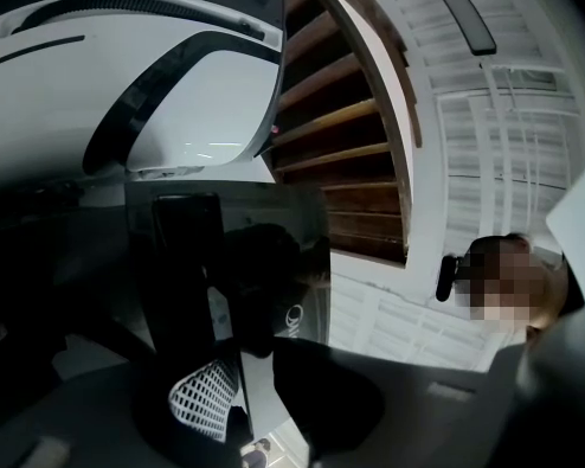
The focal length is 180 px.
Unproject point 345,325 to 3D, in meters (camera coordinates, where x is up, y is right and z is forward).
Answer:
(-1.293, 0.801, 2.403)

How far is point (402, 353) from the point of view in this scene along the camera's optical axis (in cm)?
177.0

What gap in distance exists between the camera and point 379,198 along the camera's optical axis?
1491 mm

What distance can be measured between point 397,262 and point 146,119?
1.975m

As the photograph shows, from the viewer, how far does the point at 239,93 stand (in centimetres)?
35.4

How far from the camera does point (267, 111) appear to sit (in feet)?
1.395

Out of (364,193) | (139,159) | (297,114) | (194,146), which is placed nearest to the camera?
(139,159)

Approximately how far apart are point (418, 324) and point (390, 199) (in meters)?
1.364

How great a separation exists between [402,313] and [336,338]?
1149mm

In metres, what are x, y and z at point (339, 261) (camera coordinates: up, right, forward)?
(-0.305, 0.541, 2.051)

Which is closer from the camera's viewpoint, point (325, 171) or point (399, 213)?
point (399, 213)

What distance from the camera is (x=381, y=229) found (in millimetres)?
1653

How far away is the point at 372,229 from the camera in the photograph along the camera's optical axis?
1.728 metres

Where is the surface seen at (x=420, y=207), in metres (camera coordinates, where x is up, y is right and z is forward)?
(0.227, 1.047, 1.360)

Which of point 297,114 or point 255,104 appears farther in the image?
point 297,114

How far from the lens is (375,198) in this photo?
1.516m

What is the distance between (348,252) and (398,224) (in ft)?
2.256

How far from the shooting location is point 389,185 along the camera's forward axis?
51.75 inches

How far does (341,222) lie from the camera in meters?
1.981

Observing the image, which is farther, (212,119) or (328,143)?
(328,143)

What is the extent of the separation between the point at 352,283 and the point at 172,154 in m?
2.006

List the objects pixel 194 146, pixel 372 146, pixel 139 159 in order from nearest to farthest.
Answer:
pixel 139 159, pixel 194 146, pixel 372 146

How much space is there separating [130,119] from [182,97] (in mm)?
112
